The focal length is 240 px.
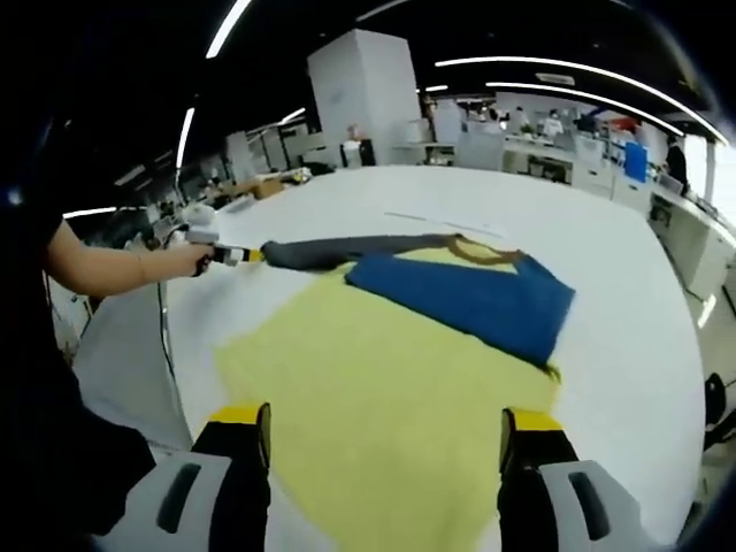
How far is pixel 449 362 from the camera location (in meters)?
0.231

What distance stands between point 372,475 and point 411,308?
0.647 ft

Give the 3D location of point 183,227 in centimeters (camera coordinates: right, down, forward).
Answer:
(-36.5, -12.8, 32.8)

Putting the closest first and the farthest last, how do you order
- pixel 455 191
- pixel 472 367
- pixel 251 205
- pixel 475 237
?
pixel 472 367 < pixel 475 237 < pixel 455 191 < pixel 251 205

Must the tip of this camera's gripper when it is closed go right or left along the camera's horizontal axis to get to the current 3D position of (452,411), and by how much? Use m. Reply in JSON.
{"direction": "right", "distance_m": 0.051}

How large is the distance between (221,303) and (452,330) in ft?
1.347

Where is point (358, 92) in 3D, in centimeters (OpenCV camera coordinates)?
(-27.1, -243.7, 216.0)

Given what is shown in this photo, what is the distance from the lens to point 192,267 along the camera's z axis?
347mm

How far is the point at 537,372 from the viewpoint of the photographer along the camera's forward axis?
0.197 m

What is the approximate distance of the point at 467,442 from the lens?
0.165 metres

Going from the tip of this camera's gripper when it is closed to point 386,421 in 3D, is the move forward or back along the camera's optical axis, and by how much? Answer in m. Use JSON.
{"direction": "forward", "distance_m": 0.066}

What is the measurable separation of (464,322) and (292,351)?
20.4 centimetres

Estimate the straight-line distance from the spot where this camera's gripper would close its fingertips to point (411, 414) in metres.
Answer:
0.084

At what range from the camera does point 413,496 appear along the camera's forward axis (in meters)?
0.137

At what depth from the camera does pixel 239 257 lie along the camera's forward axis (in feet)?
1.411

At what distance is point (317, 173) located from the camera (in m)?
1.379

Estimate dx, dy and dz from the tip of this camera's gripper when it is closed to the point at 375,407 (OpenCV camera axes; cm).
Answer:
(-1.6, 4.7, 7.9)

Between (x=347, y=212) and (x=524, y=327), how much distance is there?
55.5 cm

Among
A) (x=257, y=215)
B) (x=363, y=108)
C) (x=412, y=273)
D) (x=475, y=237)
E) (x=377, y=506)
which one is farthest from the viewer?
(x=363, y=108)

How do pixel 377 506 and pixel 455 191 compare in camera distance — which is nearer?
pixel 377 506

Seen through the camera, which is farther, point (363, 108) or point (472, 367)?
point (363, 108)

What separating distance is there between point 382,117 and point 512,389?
3.138m

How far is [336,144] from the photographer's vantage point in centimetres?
282.8

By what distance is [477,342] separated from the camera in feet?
0.796

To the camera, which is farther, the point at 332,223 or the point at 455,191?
the point at 455,191

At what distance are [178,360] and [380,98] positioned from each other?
3179 millimetres

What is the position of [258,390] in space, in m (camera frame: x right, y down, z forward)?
(-0.138, 0.106, 0.236)
